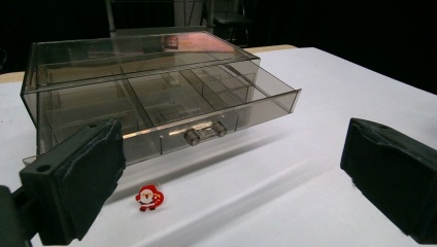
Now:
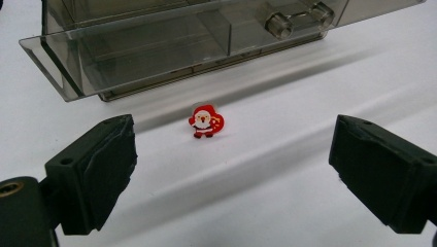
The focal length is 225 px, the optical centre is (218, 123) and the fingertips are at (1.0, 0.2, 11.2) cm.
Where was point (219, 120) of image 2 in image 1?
[159, 196]
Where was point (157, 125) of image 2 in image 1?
[110, 201]
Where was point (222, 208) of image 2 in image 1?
out of view
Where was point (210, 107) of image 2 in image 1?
[152, 186]
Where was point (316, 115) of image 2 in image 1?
[236, 188]
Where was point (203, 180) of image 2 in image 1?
[144, 246]
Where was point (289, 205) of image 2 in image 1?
out of view
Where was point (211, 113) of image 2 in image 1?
[153, 190]
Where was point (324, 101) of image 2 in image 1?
[242, 176]
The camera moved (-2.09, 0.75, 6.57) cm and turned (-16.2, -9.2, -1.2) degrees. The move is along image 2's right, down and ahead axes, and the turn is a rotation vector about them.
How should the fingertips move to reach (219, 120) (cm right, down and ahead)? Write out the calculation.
Same point in image 1: (159, 196)
Lens distortion: small
With the camera's turn undone = (159, 196) rotated by (16.2, 9.2, 1.2) degrees = (198, 128)
Disparity in x = 198 - 219 = -21 px
Pixels from centre = 198 - 218 = -20 px
Depth = (focal length · move right - pixels from centre · move ahead) / disparity = (225 · (-2.09) - (-20) · 6.57) / (-21) = (-470.25 - (-131.4)) / (-21) = -338.85 / (-21) = 16.1 cm
Right of the camera = (x - centre x) · depth / focal length = (219 - 218) · 16.1 / 225 = 0.1 cm
Down from the camera = (y - centre y) · depth / focal length = (120 - 123) · 16.1 / 225 = -0.2 cm
From the fingertips = (right, down, depth) - fingertips = (0.1, -0.2, 16.1) - (1.0, 0.2, 11.2) = (-0.9, -0.4, 4.9) cm
Is that point where the fingertips would close? no
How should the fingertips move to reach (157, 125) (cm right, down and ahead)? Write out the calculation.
Same point in image 1: (110, 201)
Lens distortion: small
With the camera's turn undone = (110, 201) rotated by (16.2, 9.2, 1.2) degrees = (155, 130)
Disparity in y = 130 - 125 = 5 px, too small to triangulate
Depth ≈ 17.5 cm
Right of the camera = (x - centre x) · depth / focal length = (157 - 218) · 17.5 / 225 = -4.7 cm
Down from the camera = (y - centre y) · depth / focal length = (125 - 123) · 17.5 / 225 = 0.2 cm
From the fingertips = (right, down, depth) - fingertips = (-4.7, 0.2, 17.5) - (1.0, 0.2, 11.2) = (-5.7, 0.0, 6.3) cm
Is that point where the fingertips would close? no
